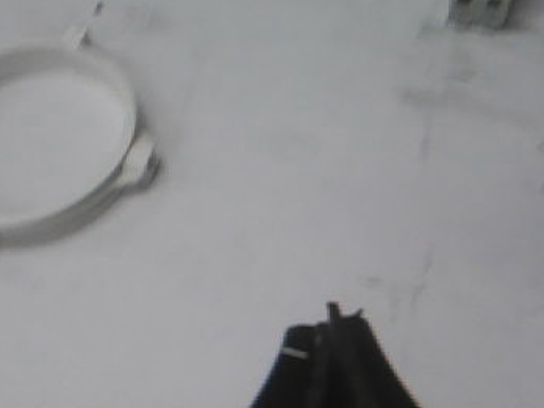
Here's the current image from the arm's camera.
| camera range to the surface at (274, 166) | 42.5 centimeters |
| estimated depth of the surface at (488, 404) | 34.5 centimeters |
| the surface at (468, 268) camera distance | 38.3 centimeters |
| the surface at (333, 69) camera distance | 46.3 centimeters |
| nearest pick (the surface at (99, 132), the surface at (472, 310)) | The surface at (472, 310) |
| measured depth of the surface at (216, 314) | 37.7 centimeters |
